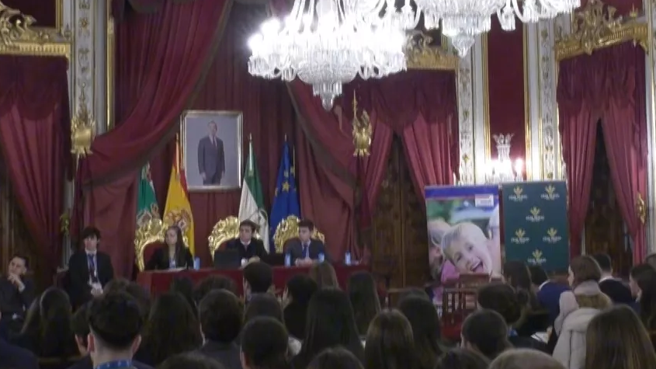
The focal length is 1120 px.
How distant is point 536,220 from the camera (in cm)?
1347

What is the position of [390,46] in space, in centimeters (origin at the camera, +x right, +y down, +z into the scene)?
(53, -118, 955)

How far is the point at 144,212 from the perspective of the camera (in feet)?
45.9

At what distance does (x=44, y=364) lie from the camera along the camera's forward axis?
618 centimetres

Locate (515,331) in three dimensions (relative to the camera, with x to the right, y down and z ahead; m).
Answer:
(1.13, 0.89, 6.74)

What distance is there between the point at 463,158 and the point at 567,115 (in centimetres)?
188

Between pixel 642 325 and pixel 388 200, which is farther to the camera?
pixel 388 200

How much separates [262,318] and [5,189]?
10507mm

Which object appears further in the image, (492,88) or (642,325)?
(492,88)

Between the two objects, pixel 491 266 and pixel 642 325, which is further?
pixel 491 266

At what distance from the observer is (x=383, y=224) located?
615 inches

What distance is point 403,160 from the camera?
15.7m

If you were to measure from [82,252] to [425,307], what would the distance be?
26.5ft

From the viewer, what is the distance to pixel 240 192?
48.1ft

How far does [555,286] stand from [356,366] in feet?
16.3

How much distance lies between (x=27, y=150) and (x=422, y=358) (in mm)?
9802

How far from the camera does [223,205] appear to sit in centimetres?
1460

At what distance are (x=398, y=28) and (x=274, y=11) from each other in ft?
13.5

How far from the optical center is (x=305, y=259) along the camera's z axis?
1351cm

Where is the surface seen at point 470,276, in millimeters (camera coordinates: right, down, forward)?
(1695, 1101, 13318)

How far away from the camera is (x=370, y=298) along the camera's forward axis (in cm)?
678
